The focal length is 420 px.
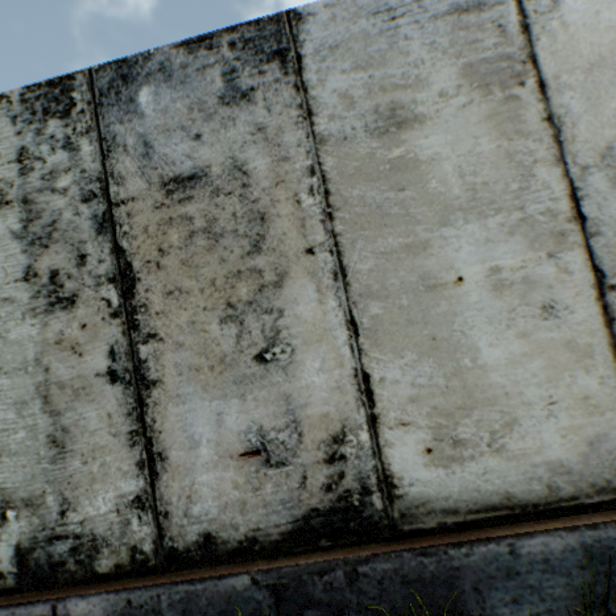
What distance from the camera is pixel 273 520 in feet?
6.98

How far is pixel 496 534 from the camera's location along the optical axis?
2025 mm

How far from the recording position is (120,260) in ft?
7.86

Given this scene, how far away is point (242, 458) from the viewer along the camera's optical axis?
7.17 ft

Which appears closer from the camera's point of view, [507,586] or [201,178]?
[507,586]

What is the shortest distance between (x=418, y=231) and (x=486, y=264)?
379 mm

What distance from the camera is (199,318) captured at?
7.59 ft

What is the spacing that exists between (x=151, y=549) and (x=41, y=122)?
8.52 feet

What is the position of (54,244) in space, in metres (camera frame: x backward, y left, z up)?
(-2.44, 1.51, 0.37)

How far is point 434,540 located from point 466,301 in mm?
1200

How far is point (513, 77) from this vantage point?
239cm

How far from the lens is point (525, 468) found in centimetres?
209

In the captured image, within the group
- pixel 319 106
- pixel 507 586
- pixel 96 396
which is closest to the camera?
pixel 507 586

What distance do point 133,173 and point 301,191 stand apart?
1.00 metres

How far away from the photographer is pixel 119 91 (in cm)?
255

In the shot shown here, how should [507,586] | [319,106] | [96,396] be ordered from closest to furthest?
[507,586] < [96,396] < [319,106]

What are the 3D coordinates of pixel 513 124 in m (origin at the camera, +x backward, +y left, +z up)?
(-2.35, -1.07, 0.95)

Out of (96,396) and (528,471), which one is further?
(96,396)

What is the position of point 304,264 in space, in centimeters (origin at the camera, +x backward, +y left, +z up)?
(-232, 3, 23)

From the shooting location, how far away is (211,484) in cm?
218

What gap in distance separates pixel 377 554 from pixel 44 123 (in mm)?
3103

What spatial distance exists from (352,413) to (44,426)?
5.73 feet
